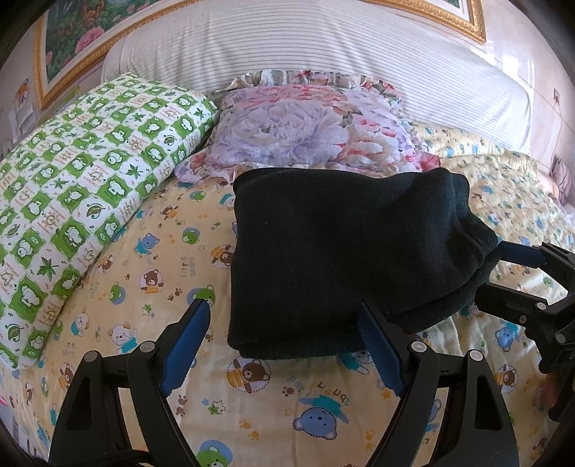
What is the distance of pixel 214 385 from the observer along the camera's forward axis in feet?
0.417

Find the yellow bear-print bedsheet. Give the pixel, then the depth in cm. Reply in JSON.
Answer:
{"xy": [162, 252], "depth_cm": 22.4}

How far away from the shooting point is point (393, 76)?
367 millimetres

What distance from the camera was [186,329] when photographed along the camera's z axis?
0.274ft

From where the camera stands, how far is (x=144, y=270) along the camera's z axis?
0.674 ft

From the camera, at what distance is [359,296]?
4.71 inches

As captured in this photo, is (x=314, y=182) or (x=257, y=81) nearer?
(x=314, y=182)

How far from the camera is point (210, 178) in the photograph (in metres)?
0.315

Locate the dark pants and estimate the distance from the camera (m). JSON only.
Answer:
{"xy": [334, 259], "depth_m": 0.133}

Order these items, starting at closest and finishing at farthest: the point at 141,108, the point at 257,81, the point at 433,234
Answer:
the point at 433,234, the point at 141,108, the point at 257,81

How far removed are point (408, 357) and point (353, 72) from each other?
0.533m

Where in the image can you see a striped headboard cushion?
(306, 47)

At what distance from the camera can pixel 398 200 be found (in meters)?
0.152

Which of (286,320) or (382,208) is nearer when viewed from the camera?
(286,320)

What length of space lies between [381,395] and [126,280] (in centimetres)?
26.0

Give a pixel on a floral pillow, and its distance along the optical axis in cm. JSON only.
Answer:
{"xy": [309, 126], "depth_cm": 31.5}

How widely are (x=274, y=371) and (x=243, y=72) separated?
21.04 inches

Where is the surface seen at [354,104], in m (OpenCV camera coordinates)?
(0.130, -0.246, 0.329)

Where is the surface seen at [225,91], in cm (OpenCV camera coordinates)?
(-12.8, -33.3, 40.1)

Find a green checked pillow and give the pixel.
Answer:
[83, 201]

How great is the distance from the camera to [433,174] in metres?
0.162
